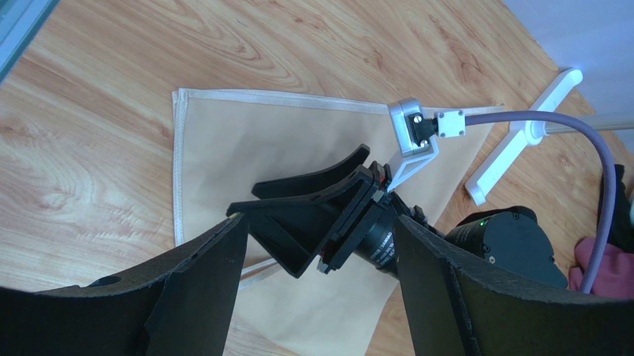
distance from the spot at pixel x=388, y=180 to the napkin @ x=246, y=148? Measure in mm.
159 mm.

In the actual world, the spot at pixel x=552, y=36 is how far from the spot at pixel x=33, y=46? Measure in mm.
713 mm.

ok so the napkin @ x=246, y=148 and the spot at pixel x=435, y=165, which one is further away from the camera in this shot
The spot at pixel x=435, y=165.

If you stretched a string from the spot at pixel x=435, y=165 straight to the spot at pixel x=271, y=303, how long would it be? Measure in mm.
286 mm.

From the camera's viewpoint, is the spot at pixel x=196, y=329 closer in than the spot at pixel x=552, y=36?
Yes.

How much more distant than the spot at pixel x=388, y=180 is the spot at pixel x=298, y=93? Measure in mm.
116 mm.

